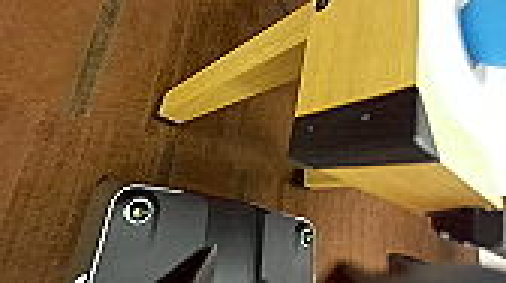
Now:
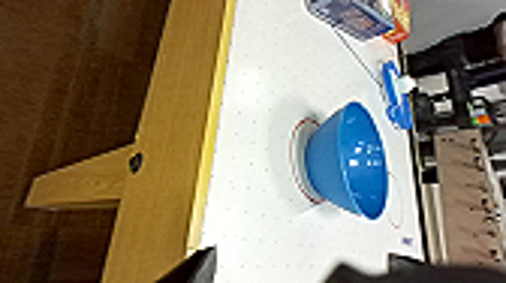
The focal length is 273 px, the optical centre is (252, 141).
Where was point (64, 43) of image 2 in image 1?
out of view
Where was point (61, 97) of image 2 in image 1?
[179, 36]
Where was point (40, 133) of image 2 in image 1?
[164, 63]
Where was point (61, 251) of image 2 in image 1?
[177, 162]
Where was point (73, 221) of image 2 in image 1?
[186, 140]
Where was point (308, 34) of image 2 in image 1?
out of view
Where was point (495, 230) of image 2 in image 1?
out of view
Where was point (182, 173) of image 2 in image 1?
out of view
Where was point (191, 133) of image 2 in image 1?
out of view
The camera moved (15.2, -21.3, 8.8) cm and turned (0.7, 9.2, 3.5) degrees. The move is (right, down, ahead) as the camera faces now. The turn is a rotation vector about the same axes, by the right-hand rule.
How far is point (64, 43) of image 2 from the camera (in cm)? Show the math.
Same point in image 1: out of view, so can't triangulate
Estimated depth ≈ 88.3 cm
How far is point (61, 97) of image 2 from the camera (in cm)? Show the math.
Same point in image 1: (179, 36)
Lens distortion: small
Without the rotation = (179, 36) rotated by (-0.7, -9.2, -3.5) degrees = (123, 40)
Disparity in x = 123 - 61 = 62 px
Pixels from centre = 123 - 252 = -129 px
Depth = (focal length × move right - pixels from centre × move ahead) / disparity = (273 × 15.2 - (-129) × 8.8) / 62 = (4149.6 - (-1135.2)) / 62 = 5284.8 / 62 = 85.2 cm
